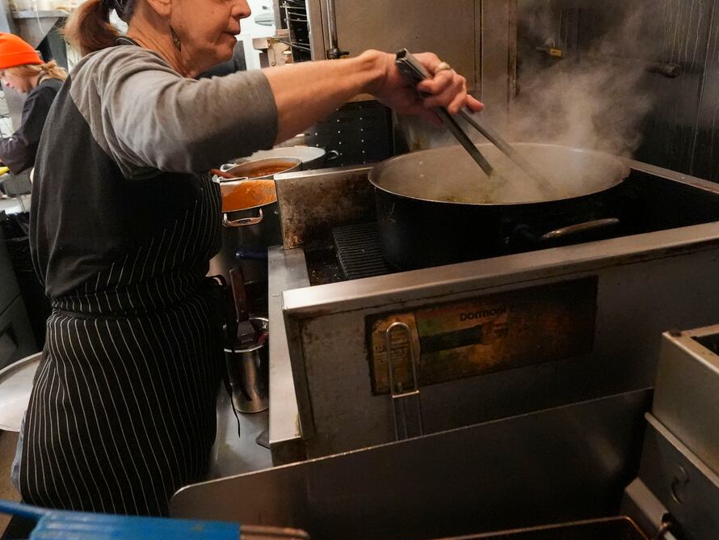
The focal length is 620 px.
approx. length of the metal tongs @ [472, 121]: 29cm
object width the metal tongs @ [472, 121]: 4cm
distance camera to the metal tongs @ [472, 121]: 91cm
